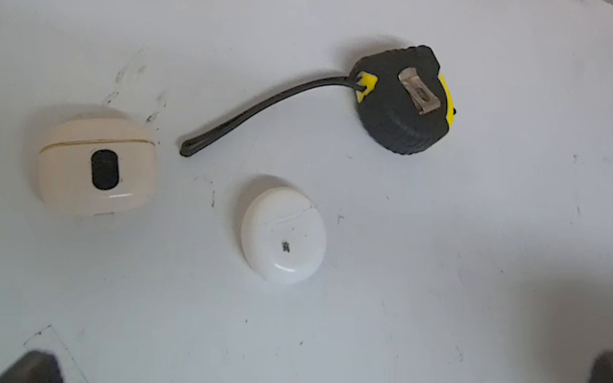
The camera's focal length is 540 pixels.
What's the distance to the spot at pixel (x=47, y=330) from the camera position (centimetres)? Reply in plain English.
The spot at pixel (x=47, y=330) sits 25.6 centimetres from the camera.
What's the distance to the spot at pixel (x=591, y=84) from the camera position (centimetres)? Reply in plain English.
The spot at pixel (x=591, y=84) sits 52.8 centimetres from the camera.
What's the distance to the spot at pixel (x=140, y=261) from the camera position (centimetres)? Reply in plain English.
The spot at pixel (x=140, y=261) sits 28.2 centimetres from the camera.
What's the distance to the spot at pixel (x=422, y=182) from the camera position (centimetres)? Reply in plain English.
The spot at pixel (x=422, y=182) sits 38.3 centimetres from the camera.
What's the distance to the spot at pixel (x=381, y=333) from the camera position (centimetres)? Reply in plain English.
The spot at pixel (x=381, y=333) sits 33.1 centimetres from the camera.
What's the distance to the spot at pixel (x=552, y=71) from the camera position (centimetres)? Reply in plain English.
The spot at pixel (x=552, y=71) sits 50.5 centimetres from the camera.
